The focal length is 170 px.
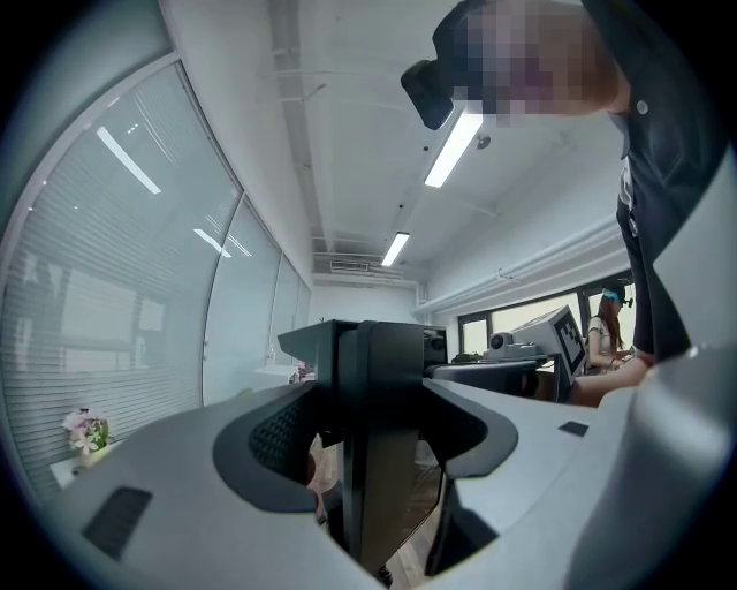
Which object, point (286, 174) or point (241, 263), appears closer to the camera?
point (241, 263)

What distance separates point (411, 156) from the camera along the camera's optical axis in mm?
1796

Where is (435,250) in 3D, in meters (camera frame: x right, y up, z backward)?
(1.471, 1.016, -3.599)

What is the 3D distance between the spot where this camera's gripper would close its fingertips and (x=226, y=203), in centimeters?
151.7

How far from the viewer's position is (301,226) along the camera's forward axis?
9.285 feet

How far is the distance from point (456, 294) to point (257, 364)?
2.985 m

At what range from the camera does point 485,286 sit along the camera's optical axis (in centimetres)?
216.1

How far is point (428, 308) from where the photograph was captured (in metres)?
3.853

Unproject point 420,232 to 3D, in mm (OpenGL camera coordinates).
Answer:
(982, 1220, -3083)

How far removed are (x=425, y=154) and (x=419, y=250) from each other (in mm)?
2090

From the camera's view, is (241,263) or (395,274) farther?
(395,274)

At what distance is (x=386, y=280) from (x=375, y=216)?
5.516ft

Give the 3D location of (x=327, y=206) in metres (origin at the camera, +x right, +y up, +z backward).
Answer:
(-0.663, 1.460, -2.588)

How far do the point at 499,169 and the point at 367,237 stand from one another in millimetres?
2638

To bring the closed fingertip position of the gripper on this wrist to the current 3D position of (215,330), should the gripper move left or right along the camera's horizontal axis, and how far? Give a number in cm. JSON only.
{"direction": "left", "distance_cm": 107.7}

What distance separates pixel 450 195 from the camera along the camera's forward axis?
207.6cm

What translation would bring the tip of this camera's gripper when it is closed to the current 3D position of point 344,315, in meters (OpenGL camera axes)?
(-0.595, -0.398, -4.130)

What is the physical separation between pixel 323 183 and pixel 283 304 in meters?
1.807

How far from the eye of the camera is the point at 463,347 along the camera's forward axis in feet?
11.417

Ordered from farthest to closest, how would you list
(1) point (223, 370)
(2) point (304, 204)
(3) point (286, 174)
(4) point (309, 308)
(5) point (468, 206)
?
(4) point (309, 308), (2) point (304, 204), (5) point (468, 206), (3) point (286, 174), (1) point (223, 370)

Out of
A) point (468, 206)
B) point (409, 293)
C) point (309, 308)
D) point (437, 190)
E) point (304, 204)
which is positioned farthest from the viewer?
point (409, 293)

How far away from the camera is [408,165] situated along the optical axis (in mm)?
1936

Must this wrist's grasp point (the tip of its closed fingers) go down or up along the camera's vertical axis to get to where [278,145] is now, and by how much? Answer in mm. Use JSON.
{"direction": "up", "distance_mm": 1719}

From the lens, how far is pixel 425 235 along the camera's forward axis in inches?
123.99

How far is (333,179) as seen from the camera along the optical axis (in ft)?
7.259

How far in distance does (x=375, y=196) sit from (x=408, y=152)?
2.869 feet

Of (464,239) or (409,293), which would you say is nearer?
(464,239)
